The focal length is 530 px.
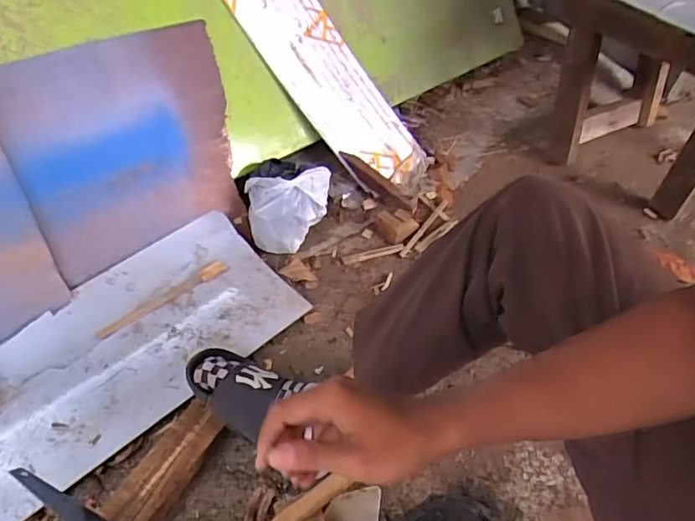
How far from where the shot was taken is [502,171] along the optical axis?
4.759ft

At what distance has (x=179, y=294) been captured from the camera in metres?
0.987

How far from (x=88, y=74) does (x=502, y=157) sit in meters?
1.048

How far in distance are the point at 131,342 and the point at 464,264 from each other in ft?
1.965

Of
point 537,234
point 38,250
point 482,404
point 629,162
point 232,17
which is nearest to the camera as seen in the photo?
point 482,404

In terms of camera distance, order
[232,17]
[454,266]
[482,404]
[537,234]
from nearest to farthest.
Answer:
[482,404]
[537,234]
[454,266]
[232,17]

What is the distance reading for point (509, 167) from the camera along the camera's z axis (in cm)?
146.7

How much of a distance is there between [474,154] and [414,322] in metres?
0.916

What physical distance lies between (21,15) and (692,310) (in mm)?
1027

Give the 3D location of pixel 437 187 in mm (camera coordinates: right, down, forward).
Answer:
(224, -183, 1326)

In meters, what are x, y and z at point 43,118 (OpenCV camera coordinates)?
(-0.503, -0.235, 0.882)

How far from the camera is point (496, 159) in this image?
4.837ft

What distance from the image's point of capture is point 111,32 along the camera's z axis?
995mm

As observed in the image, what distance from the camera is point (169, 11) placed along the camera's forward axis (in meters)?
1.040

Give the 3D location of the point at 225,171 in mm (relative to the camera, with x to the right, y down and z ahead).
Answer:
(-254, -186, 1111)

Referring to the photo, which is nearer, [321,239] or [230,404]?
[230,404]

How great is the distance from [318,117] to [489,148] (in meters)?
0.535

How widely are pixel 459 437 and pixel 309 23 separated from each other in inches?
43.96

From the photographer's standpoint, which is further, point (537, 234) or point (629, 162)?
point (629, 162)

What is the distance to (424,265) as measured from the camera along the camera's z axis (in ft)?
2.368

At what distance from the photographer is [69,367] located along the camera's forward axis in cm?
87.6

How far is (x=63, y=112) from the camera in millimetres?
902

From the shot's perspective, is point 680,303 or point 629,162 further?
point 629,162
